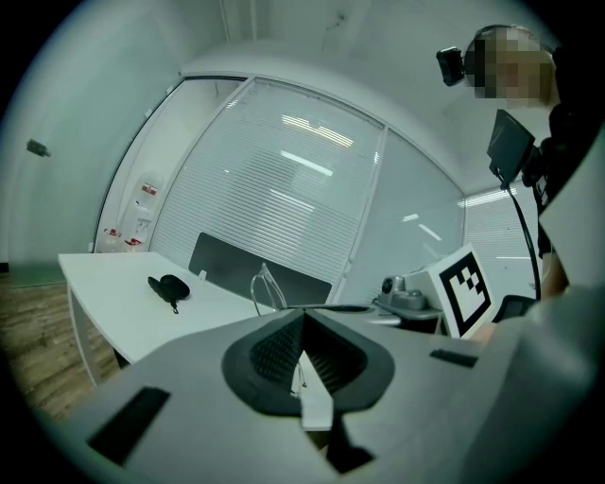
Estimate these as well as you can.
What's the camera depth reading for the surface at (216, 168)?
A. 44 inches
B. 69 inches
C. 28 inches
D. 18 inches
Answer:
C
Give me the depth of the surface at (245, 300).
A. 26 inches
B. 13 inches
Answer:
A
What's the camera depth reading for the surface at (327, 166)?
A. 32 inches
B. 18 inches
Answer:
A
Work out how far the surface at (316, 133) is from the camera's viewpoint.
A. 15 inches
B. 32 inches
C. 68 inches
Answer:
B
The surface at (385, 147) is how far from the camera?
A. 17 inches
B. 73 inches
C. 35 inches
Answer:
C
